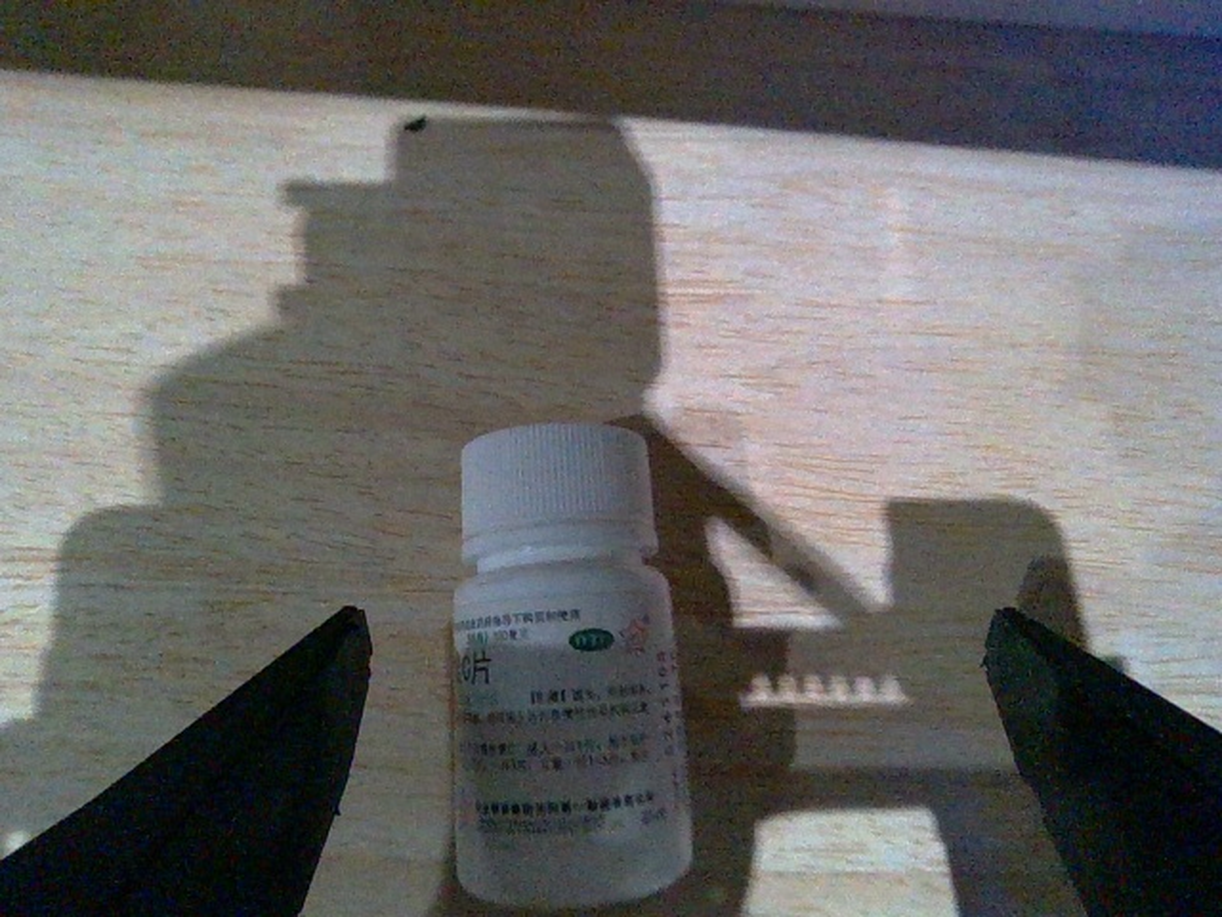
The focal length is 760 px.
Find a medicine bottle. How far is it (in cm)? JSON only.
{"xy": [569, 759], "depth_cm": 8.9}
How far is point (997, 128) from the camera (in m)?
0.144
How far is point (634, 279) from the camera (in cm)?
13.4
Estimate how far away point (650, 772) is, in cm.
9.2
